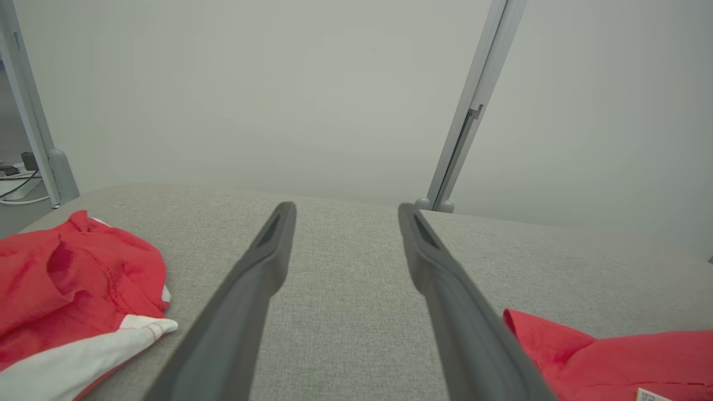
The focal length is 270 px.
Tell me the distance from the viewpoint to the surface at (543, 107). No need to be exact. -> The depth of the surface at (543, 107) is 63 centimeters.
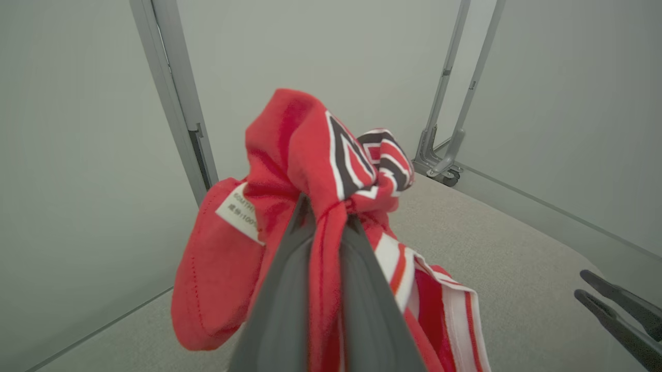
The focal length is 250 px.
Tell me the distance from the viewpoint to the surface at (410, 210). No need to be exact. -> The depth of the surface at (410, 210) is 53 centimeters.
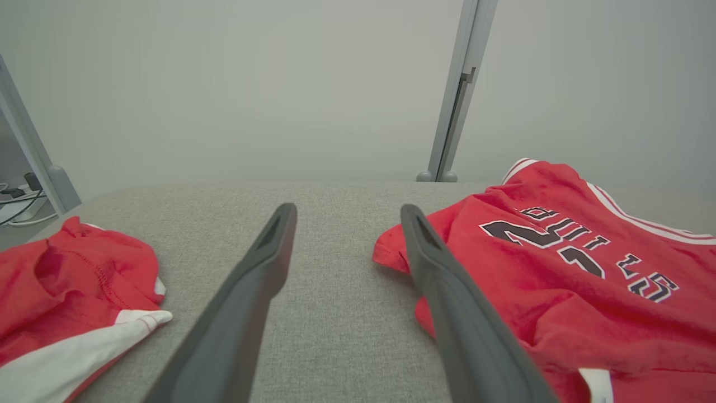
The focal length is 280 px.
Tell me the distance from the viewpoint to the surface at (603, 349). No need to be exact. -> The depth of the surface at (603, 349) is 16 centimeters.
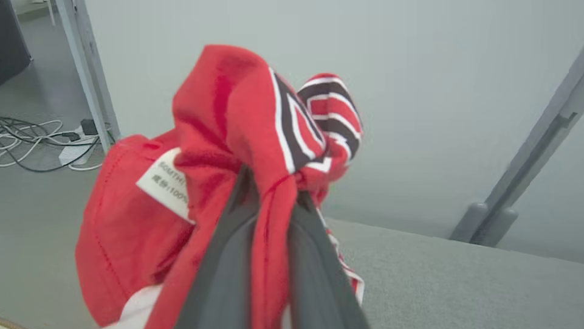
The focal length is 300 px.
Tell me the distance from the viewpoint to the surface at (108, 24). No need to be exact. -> The depth of the surface at (108, 24) is 61 centimeters.
